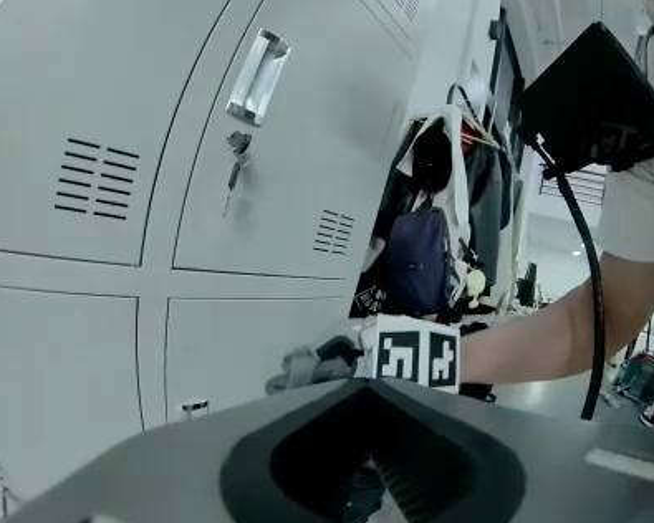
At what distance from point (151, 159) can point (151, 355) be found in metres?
0.189

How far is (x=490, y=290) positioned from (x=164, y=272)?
1.137m

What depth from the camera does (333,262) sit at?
0.372 m

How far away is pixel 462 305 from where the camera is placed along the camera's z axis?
85.1cm

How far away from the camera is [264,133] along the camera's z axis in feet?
0.822

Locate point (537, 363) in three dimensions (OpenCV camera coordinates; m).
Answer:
(0.245, 0.123, 0.221)

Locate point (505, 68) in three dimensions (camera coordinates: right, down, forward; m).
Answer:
(2.146, -2.473, 2.185)

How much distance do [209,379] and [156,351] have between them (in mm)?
78

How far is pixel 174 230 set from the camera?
22.3 cm

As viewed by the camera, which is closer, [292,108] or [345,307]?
[292,108]

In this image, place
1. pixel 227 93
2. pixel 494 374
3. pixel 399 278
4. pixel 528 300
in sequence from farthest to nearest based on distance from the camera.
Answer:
pixel 528 300
pixel 399 278
pixel 494 374
pixel 227 93

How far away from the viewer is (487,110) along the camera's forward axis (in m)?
1.898

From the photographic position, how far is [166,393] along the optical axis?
248 millimetres

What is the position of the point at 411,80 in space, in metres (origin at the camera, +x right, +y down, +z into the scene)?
(0.137, -0.317, 0.362)

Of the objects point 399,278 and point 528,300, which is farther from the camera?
point 528,300

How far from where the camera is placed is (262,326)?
0.319 m

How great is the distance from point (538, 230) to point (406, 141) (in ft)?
15.745

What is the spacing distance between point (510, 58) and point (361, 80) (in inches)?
158.74

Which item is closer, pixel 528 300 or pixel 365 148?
pixel 365 148

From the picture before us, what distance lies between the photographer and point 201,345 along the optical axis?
10.56 inches

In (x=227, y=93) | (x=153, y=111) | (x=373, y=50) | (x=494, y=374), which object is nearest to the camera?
(x=153, y=111)

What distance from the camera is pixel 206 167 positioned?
225 mm

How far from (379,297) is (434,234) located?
29.8 centimetres
